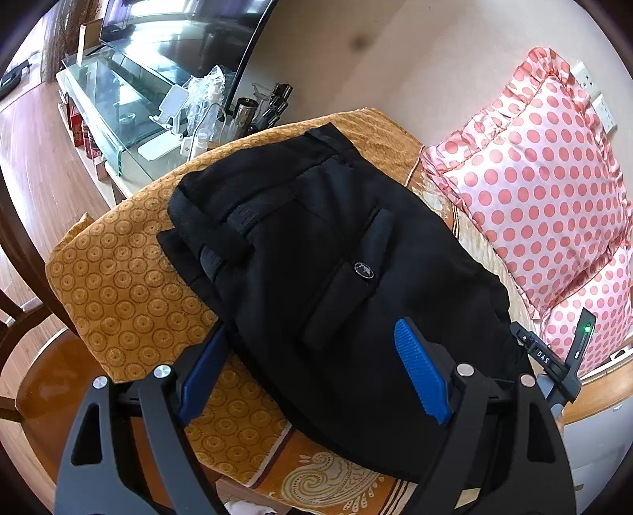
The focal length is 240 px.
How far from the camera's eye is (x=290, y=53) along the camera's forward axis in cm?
47.2

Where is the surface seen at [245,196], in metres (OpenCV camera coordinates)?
(-0.035, -0.031, 0.115)

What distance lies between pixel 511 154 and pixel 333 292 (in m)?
0.44

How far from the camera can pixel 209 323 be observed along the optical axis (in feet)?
0.38

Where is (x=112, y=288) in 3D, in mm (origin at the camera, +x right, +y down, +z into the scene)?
(-108, 15, 95)

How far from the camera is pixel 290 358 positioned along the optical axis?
0.326 ft

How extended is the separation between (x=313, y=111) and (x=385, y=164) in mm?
377

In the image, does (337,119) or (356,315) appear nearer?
(356,315)

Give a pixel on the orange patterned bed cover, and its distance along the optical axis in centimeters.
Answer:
(131,293), 10.0 centimeters

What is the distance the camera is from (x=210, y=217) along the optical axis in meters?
0.10

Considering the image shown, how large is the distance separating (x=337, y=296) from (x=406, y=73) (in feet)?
1.80

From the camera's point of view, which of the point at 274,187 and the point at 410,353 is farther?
the point at 274,187

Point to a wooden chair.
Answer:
(24,317)

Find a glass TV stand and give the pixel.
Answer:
[119,95]

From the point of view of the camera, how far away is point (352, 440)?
0.10 meters

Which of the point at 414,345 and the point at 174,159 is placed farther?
the point at 174,159

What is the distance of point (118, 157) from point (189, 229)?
602 mm

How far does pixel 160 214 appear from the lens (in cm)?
12.6

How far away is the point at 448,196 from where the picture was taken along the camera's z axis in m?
0.38

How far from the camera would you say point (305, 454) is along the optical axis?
10.2 centimetres
